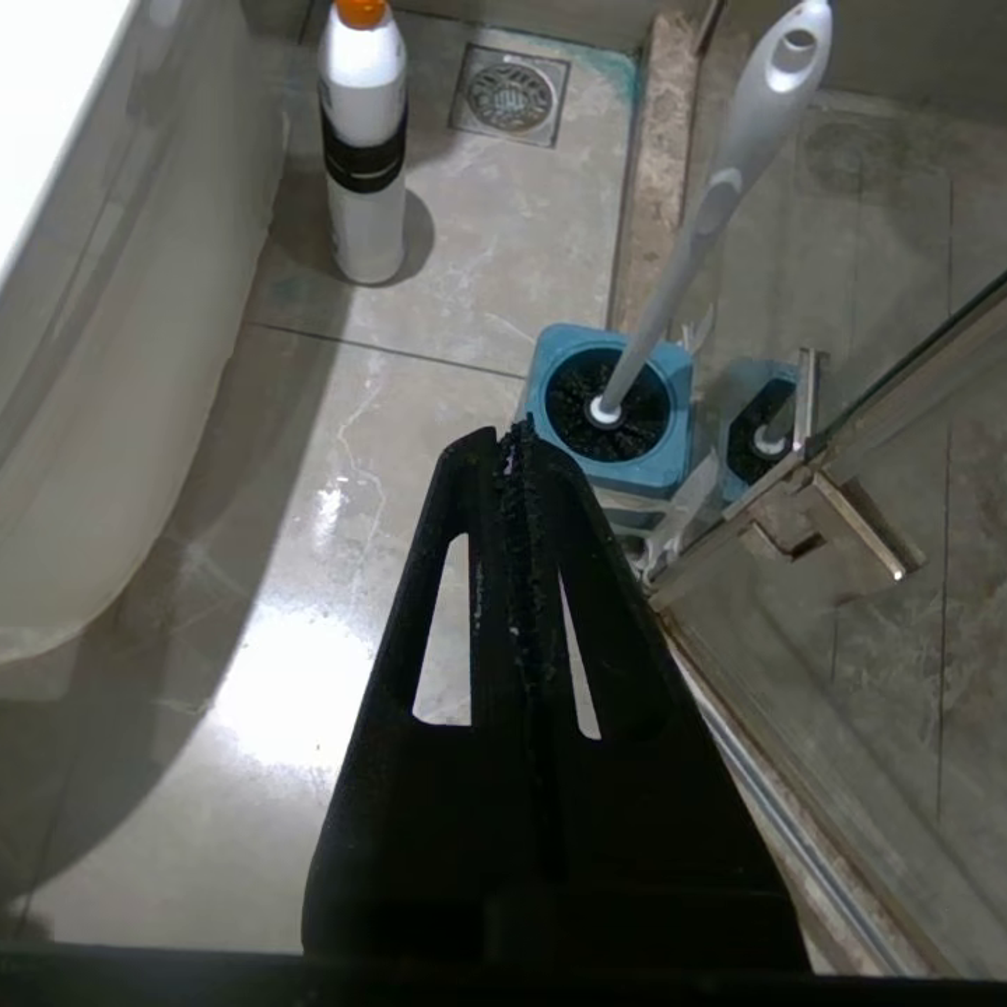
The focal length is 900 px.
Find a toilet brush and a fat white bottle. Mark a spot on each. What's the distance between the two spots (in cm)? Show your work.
Toilet brush: pixel (609, 386), depth: about 51.8 cm
Fat white bottle: pixel (360, 46), depth: about 50.7 cm
Gap across the image: about 23.9 cm
Depth gap = 51.8 - 50.7 = 1.1 cm
Distance = sqrt(gap across the image^2 + depth gap^2) = sqrt(23.9^2 + 1.1^2) = 23.9 cm
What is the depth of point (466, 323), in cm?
73.0
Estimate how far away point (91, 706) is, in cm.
62.7
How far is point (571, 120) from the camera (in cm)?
79.3
